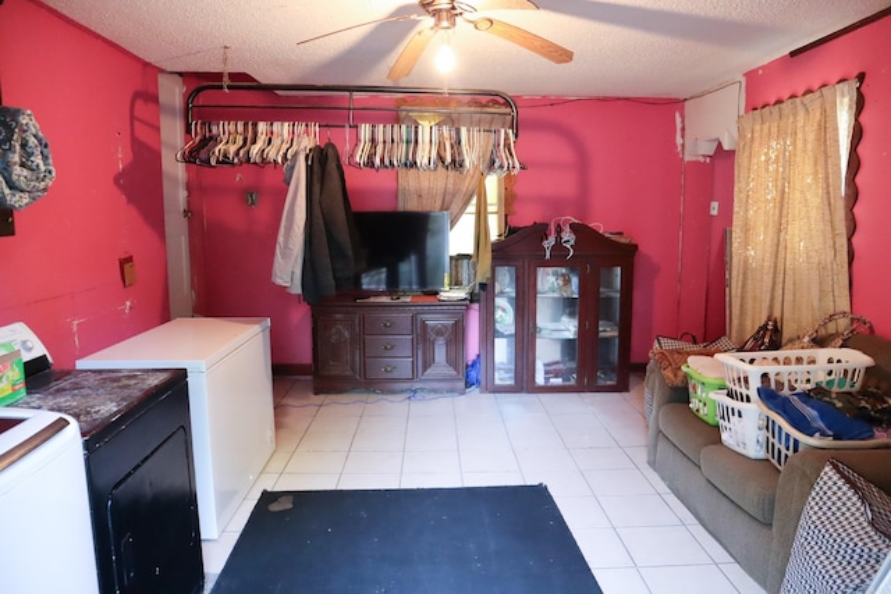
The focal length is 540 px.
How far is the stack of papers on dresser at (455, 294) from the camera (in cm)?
394.5
